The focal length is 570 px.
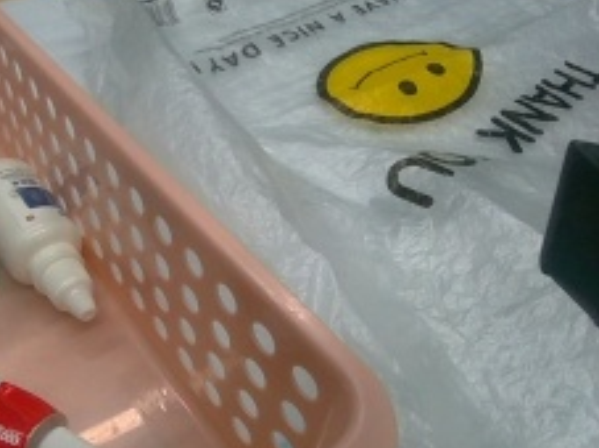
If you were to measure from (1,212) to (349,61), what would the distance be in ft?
0.794

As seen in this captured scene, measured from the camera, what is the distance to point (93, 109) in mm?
177

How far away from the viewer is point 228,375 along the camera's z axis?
167mm

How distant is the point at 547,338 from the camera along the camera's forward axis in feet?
0.802

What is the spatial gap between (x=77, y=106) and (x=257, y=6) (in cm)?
26.1

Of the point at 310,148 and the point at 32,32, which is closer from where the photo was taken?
the point at 310,148

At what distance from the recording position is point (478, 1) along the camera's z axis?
1.535 ft

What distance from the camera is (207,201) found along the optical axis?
0.891 feet

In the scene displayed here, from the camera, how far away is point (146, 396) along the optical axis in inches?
7.79

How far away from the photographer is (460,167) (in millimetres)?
314

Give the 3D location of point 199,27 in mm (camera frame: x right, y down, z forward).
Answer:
(-68, -133, 377)

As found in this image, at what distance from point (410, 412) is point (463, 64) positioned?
247 millimetres

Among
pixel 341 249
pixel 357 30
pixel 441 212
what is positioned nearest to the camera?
pixel 341 249

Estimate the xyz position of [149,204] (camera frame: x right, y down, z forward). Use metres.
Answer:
(-0.044, -0.006, 0.165)

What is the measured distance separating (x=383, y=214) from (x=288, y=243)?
0.051 metres

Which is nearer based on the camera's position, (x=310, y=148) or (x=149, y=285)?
(x=149, y=285)

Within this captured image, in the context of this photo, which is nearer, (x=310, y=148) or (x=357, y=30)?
(x=310, y=148)

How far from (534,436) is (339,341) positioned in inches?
4.74

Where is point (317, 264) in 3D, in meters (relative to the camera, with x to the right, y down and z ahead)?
(0.007, 0.018, 0.254)

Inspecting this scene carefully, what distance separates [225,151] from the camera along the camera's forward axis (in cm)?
29.9

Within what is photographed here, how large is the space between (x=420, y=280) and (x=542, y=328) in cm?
5.1

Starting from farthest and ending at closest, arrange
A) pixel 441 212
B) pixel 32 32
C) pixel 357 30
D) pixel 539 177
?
pixel 357 30 > pixel 32 32 > pixel 539 177 > pixel 441 212

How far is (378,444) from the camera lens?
4.54 inches
